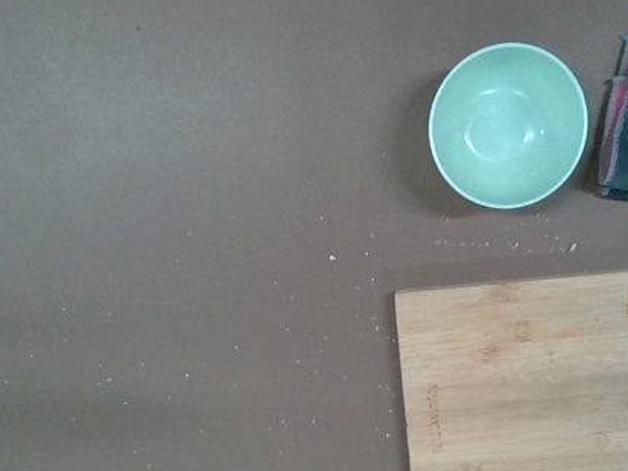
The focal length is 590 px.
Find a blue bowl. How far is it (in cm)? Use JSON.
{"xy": [507, 123], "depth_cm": 47.9}
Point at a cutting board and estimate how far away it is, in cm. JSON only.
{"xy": [526, 374], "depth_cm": 52.9}
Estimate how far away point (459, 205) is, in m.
0.51
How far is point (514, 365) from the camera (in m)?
0.53
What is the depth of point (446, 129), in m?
0.47
